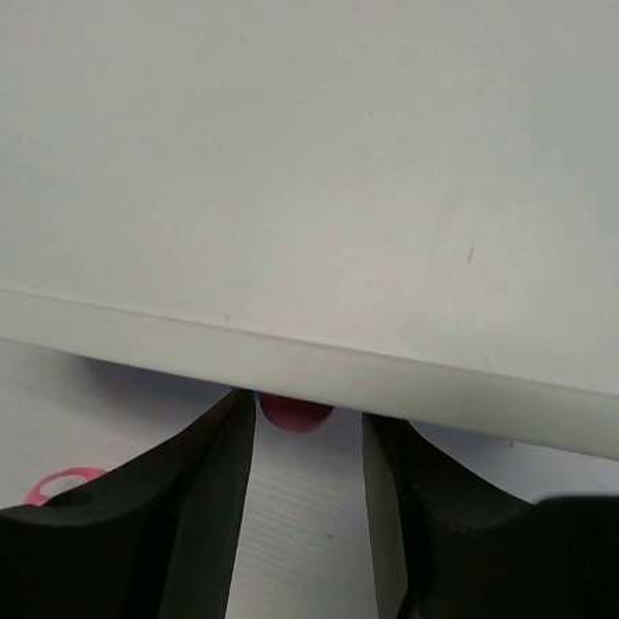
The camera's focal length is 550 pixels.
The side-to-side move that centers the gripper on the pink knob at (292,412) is 0.003 meters left.
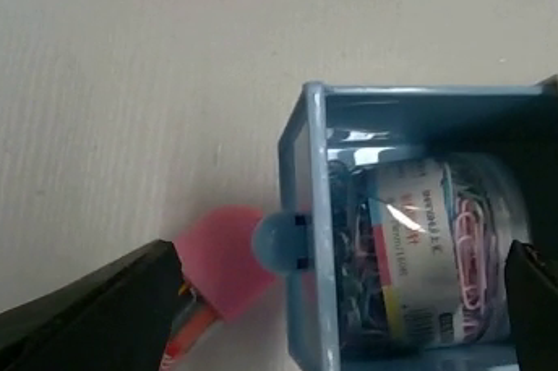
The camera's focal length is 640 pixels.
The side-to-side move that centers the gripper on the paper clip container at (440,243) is 0.026 meters right.
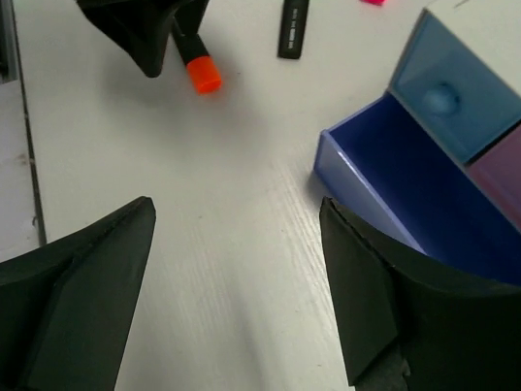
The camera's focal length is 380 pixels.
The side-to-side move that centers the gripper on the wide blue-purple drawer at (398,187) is 0.132 meters right.
